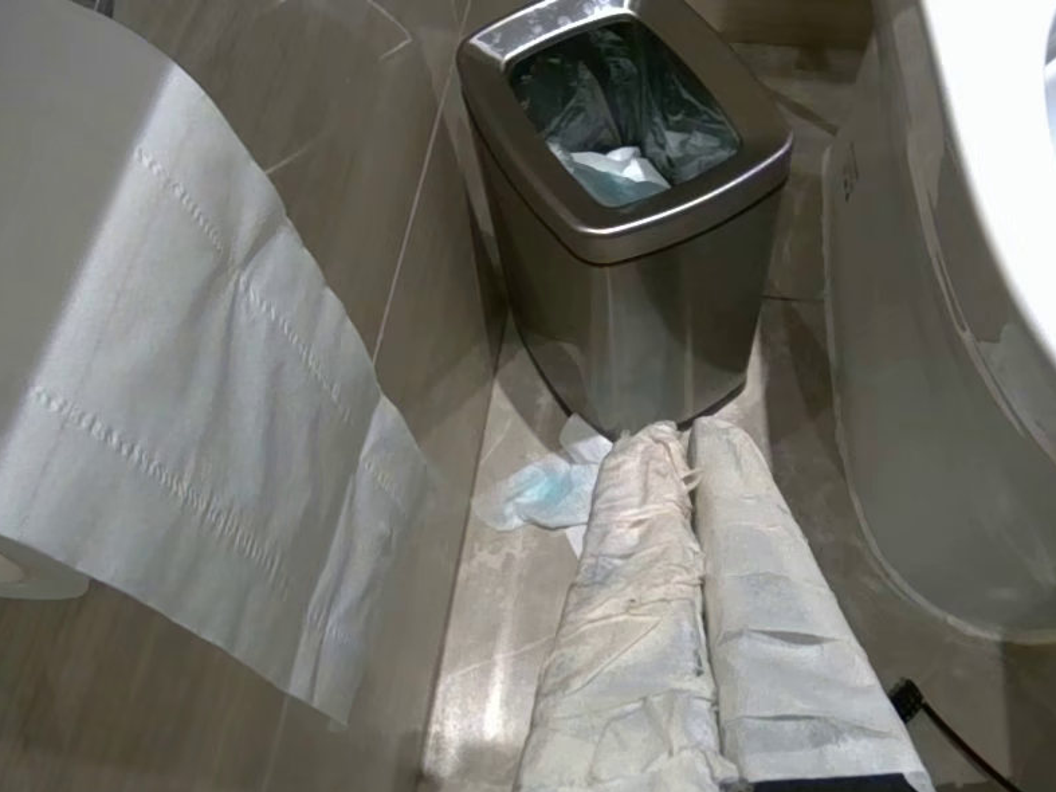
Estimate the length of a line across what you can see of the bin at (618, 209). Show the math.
Real span ≈ 22.3 cm
Opposite edges: (497, 236), (787, 173)
Span in pixels = sqrt((787 - 497)^2 + (236 - 173)^2) = 297 px
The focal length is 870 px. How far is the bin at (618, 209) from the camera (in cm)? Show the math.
Depth = focal length * real span / span in pixels = 870 * 22.3 / 297 = 65.3 cm
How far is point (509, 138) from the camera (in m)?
0.581
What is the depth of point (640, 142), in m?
0.737
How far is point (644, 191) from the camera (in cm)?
66.0
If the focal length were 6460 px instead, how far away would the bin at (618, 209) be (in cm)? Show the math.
Depth = focal length * real span / span in pixels = 6460 * 22.3 / 297 = 485.0 cm
